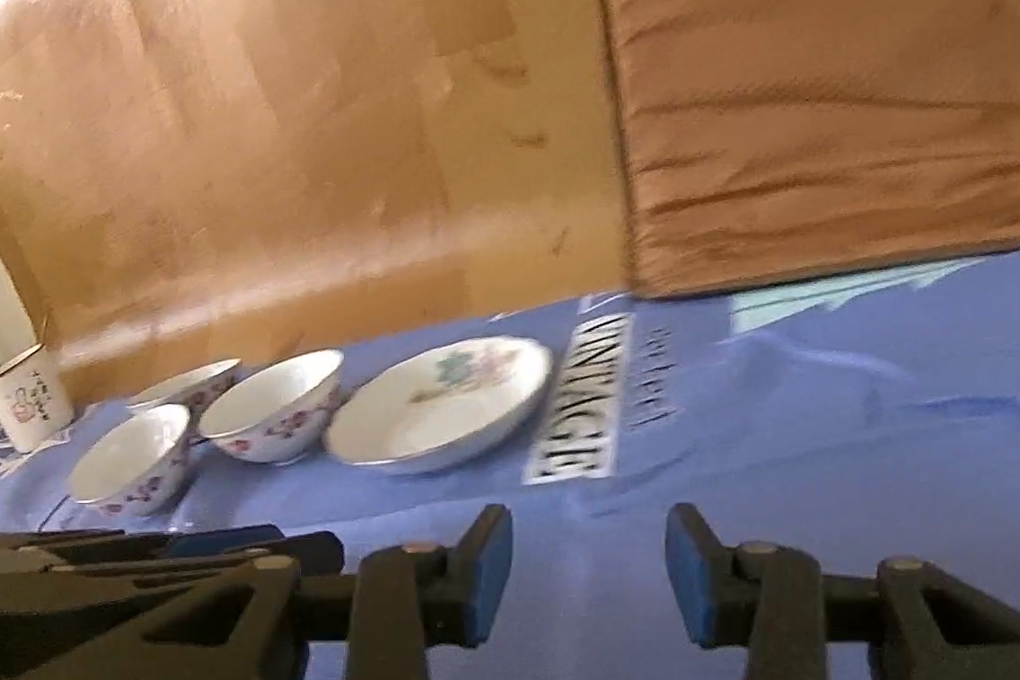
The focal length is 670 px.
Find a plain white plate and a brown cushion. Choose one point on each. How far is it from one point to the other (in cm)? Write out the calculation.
Plain white plate: pixel (450, 402), depth ≈ 35.4 cm
Brown cushion: pixel (839, 82), depth ≈ 41.3 cm
Offset in the image plane ≈ 32.9 cm
Depth offset = 41.3 − 35.4 = 5.9 cm
Straight-line distance = √(offset in the image plane² + depth offset²) = √(32.9² + 5.9²) = 33.4 cm
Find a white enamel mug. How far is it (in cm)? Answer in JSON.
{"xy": [26, 394], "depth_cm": 49.0}
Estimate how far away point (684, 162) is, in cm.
45.7
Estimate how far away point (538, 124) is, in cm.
47.3
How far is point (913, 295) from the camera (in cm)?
30.9
